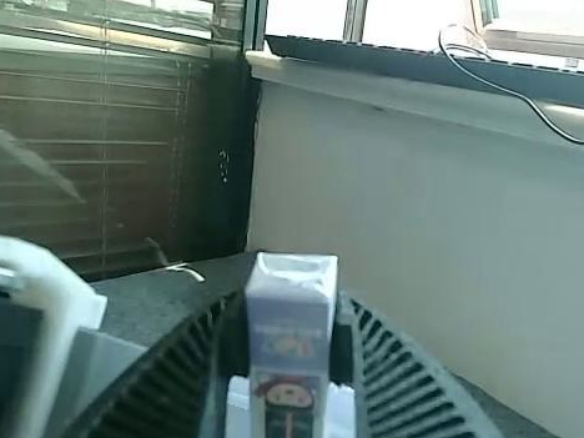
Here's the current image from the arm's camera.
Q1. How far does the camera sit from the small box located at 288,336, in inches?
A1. The depth of the small box located at 288,336 is 4.6 inches.

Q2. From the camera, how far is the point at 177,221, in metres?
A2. Relative to the camera, the point at 177,221 sits at a depth of 0.721 metres.

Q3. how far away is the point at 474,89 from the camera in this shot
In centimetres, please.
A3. The camera is separated from the point at 474,89 by 42.6 centimetres.

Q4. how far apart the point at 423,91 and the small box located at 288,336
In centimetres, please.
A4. From the point at 423,91 to the small box located at 288,336 it is 38.7 centimetres.

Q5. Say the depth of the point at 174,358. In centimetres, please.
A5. The point at 174,358 has a depth from the camera of 10.2 centimetres.

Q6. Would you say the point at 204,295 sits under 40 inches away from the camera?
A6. yes

